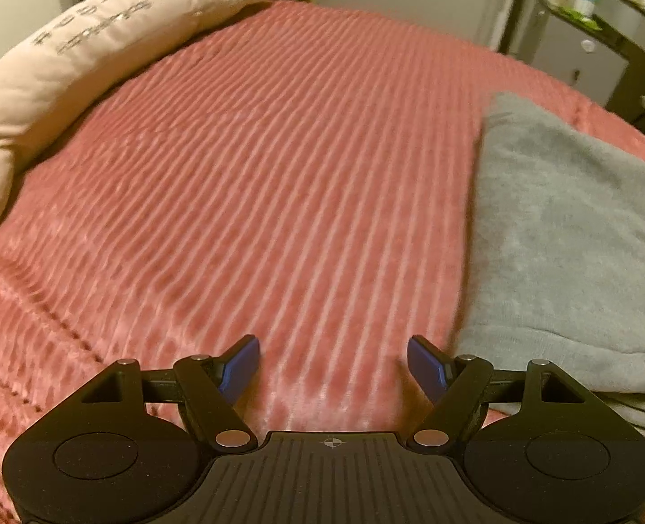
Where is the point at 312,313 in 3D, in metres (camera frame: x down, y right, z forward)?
(0.032, -0.007, 0.210)

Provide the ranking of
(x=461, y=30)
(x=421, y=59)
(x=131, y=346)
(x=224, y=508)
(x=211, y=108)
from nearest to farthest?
(x=224, y=508) < (x=131, y=346) < (x=211, y=108) < (x=421, y=59) < (x=461, y=30)

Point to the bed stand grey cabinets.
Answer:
(600, 53)

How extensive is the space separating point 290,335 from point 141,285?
0.371ft

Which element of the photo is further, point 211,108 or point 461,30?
point 461,30

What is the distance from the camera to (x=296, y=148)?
290 millimetres

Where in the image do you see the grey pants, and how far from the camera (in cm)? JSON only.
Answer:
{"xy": [573, 242], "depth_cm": 19.6}

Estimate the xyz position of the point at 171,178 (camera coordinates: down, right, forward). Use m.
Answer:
(-0.073, -0.133, 0.269)

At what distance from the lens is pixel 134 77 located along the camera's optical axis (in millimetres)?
357

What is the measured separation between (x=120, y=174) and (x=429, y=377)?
307 mm

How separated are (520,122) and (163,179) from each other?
32.3 cm

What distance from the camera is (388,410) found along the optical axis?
0.179 metres

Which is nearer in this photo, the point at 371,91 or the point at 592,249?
the point at 592,249

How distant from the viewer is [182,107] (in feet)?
1.066

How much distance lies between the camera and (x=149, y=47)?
343 mm

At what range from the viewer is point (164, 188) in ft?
0.865

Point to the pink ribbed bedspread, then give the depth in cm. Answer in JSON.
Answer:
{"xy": [263, 179], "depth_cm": 27.1}

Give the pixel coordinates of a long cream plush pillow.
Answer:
[61,66]

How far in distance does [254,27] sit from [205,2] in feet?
0.310

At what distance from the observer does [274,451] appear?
0.191 ft

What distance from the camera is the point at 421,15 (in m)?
1.431
